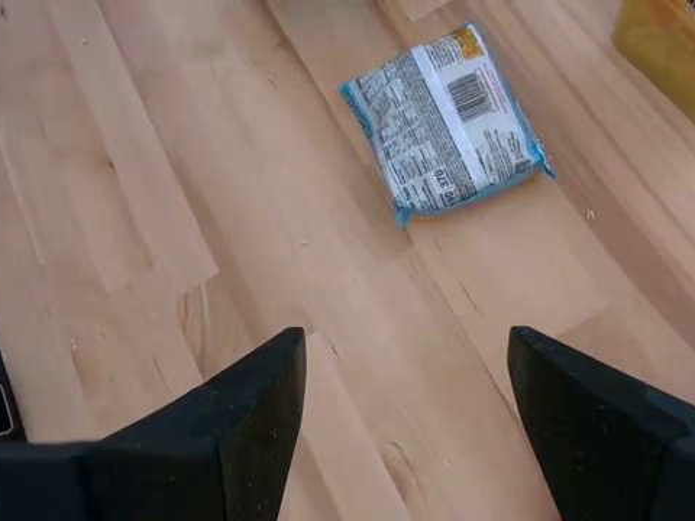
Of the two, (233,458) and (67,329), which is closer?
(233,458)

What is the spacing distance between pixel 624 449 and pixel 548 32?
378mm

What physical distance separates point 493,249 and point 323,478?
0.20 metres

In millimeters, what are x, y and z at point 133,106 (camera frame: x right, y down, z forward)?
(-187, -136, 419)

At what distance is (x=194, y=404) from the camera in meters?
0.07

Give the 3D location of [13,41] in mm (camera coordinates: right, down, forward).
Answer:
(-322, -212, 465)

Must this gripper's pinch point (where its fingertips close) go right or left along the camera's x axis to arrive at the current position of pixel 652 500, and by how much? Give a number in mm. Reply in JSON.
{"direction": "right", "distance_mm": 25}

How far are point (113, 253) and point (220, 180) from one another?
0.11m

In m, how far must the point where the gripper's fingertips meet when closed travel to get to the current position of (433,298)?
0.23

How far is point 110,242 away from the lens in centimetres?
39.3

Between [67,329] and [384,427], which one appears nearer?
[384,427]

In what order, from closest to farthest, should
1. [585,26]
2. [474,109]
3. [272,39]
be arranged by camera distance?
1. [474,109]
2. [585,26]
3. [272,39]

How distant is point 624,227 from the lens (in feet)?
1.04

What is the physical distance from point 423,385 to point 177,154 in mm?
274

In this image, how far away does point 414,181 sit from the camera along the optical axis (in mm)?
321

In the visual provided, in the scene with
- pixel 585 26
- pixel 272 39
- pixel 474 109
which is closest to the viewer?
pixel 474 109

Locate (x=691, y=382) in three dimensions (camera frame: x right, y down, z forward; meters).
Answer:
(0.220, 0.078, 0.287)

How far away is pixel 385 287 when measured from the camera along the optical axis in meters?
0.34

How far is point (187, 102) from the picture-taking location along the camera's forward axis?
1.343 ft

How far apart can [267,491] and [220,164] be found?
346mm

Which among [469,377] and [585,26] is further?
[585,26]

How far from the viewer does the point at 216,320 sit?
36.0cm

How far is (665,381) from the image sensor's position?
0.29m

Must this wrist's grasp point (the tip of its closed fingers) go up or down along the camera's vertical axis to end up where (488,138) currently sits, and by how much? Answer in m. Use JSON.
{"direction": "up", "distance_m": 0.101}

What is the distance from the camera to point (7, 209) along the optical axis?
0.42 m

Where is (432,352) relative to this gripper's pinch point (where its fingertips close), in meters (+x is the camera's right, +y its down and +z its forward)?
(0.044, 0.045, 0.215)

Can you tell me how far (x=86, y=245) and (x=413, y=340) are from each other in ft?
0.92
